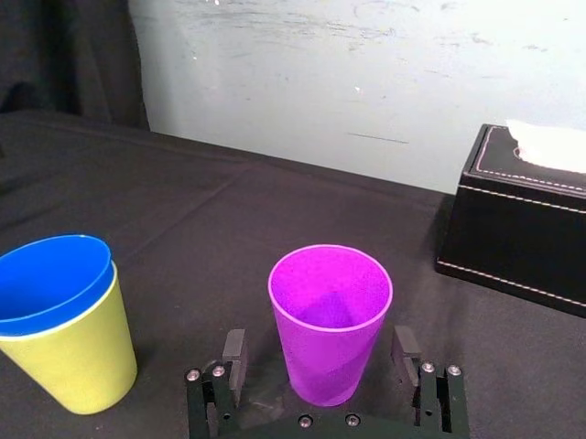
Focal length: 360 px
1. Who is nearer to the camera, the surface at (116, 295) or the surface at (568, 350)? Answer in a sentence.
Of the surface at (116, 295) and the surface at (568, 350), the shallower in depth is the surface at (116, 295).
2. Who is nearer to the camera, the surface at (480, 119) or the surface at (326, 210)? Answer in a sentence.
Of the surface at (480, 119) and the surface at (326, 210), the shallower in depth is the surface at (326, 210).
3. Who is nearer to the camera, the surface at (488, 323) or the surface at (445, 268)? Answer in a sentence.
Of the surface at (488, 323) and the surface at (445, 268), the shallower in depth is the surface at (488, 323).
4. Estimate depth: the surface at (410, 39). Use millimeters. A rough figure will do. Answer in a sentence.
Measured from the camera, the surface at (410, 39) is 594 mm away.
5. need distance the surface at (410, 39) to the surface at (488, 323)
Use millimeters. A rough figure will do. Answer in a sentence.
The direct distance between the surface at (410, 39) and the surface at (488, 323) works out to 505 mm.
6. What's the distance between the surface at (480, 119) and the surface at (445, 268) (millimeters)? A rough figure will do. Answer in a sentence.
Taking depth into account, the surface at (480, 119) and the surface at (445, 268) are 409 mm apart.
